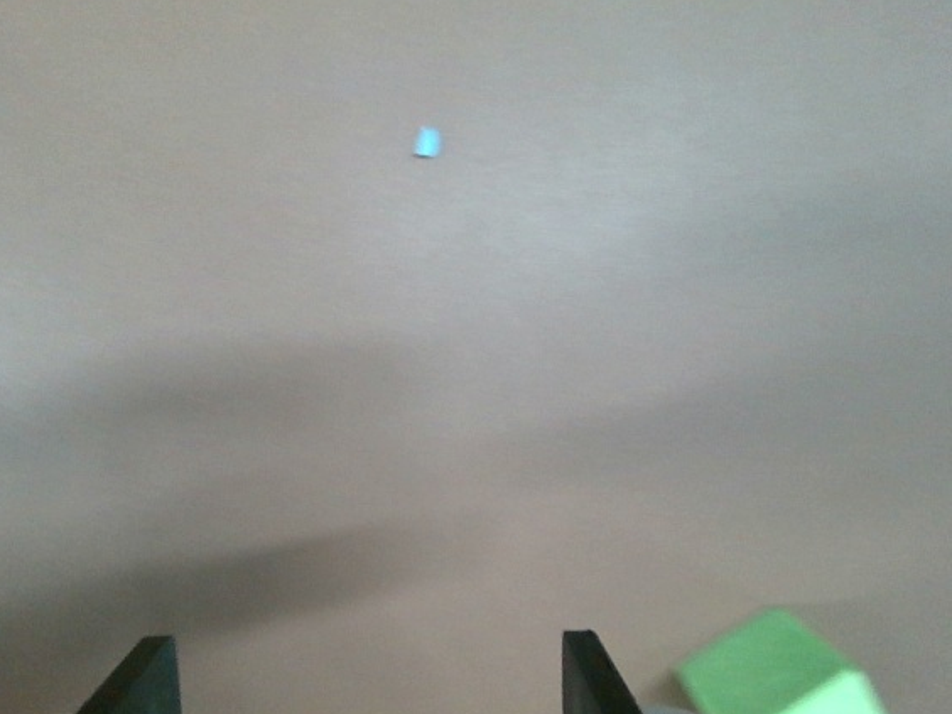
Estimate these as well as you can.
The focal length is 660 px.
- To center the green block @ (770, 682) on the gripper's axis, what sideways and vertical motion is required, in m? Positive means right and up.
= 0.175, -0.084
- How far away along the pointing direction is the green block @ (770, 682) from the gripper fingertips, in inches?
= 4.8
